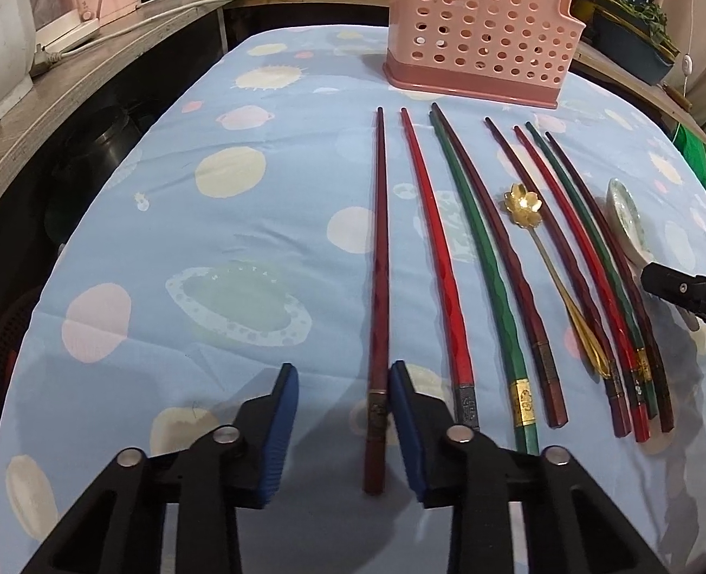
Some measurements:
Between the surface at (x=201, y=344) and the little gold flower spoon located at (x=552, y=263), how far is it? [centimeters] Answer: 18.4cm
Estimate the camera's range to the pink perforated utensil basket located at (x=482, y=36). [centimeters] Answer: 21.0cm
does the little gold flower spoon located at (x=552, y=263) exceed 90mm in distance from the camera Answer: yes
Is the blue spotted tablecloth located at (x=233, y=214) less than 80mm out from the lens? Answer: no
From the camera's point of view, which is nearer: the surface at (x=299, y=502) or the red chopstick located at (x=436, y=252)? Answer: the surface at (x=299, y=502)
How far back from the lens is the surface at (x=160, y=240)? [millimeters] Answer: 160mm
